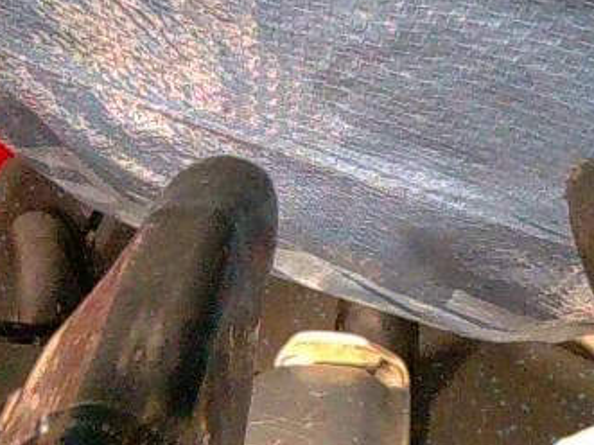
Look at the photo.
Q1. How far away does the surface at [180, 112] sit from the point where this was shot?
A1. 0.192 metres

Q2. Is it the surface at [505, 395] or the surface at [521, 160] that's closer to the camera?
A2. The surface at [521, 160]

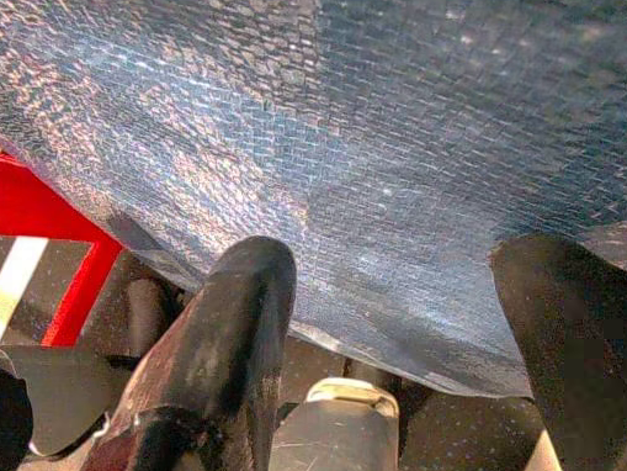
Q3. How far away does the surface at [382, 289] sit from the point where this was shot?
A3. 0.164 metres

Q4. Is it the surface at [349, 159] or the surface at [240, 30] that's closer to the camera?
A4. The surface at [240, 30]

